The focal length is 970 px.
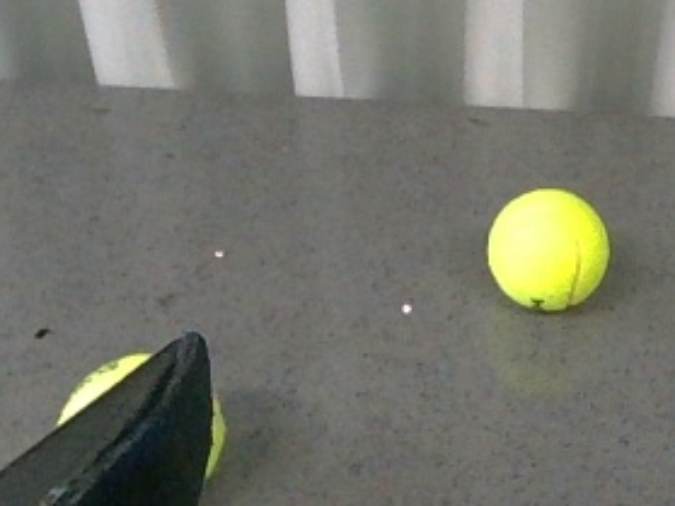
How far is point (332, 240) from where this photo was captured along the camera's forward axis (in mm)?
605

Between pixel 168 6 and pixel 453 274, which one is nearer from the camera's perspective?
pixel 453 274

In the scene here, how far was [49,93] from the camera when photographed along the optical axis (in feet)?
2.592

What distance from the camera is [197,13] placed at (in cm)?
76.2

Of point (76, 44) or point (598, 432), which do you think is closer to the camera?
point (598, 432)

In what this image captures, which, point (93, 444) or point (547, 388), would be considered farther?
point (547, 388)

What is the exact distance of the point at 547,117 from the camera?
731 mm

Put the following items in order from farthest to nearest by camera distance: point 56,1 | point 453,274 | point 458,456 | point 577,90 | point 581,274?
1. point 56,1
2. point 577,90
3. point 453,274
4. point 581,274
5. point 458,456

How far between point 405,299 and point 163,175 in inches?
8.47

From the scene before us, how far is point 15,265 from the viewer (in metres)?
0.605

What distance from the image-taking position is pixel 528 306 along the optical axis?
1.739 feet

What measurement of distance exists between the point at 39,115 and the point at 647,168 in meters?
0.452

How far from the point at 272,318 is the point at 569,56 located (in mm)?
317

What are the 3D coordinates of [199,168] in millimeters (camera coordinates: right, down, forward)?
(-92, -59, 686)

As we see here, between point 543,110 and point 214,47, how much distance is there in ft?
0.870

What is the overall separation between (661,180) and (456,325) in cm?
21.6

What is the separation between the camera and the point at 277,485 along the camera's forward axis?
0.453m

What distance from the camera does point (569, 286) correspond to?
0.511 meters

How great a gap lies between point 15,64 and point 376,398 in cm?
48.7

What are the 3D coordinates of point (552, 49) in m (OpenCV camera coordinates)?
(0.160, -0.151, 0.698)

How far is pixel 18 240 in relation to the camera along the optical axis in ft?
2.047

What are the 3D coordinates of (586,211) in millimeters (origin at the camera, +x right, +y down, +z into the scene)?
(137, -22, 518)

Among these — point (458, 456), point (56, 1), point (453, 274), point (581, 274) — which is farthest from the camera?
point (56, 1)
